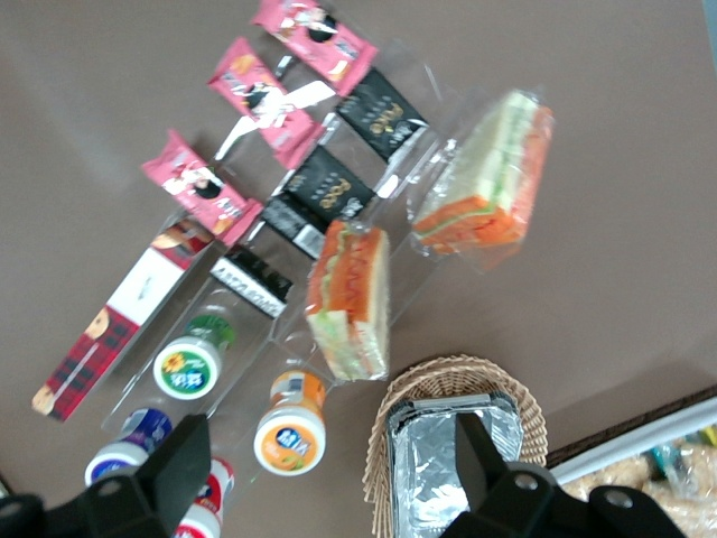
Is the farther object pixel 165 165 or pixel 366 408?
pixel 366 408

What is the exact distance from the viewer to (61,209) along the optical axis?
507 mm

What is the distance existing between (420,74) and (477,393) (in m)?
0.386

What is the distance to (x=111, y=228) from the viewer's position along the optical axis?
516 millimetres

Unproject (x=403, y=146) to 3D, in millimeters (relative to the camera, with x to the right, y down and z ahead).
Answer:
(37, -113, 395)

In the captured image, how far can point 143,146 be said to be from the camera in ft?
1.626

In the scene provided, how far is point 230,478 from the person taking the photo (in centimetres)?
42.6

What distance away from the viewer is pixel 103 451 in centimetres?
40.6

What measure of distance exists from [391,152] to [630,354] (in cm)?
45.9

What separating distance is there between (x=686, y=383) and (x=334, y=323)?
591 millimetres

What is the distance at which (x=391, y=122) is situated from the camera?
0.388m

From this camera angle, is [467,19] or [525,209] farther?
[467,19]

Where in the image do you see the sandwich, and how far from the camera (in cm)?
(352, 302), 29.2 cm

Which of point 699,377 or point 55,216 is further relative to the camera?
point 699,377

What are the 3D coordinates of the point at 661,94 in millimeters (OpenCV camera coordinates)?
(359, -210, 514)

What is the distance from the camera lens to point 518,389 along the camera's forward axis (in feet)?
1.732

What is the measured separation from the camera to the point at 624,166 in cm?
53.2

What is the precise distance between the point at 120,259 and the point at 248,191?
0.180m
